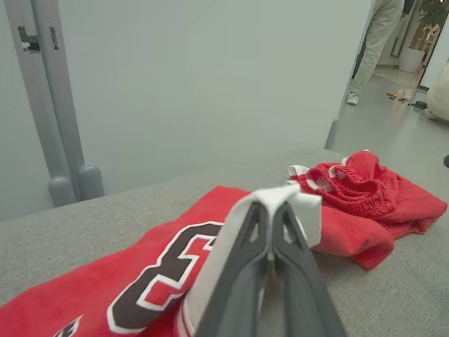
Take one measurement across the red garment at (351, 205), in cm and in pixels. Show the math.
Real size: about 15.6 cm
Endpoints: (293, 166), (398, 237)
Size in pixels = sqrt((398 - 293)^2 + (237 - 166)^2) = 127 px
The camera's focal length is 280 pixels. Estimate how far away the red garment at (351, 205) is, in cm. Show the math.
Distance = focal length * real size / size in pixels = 280 * 15.6 / 127 = 34.4 cm
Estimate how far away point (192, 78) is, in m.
0.64
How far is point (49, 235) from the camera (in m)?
0.25
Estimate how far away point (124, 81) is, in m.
0.54
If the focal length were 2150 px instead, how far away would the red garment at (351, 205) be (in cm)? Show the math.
Distance = focal length * real size / size in pixels = 2150 * 15.6 / 127 = 264.1 cm
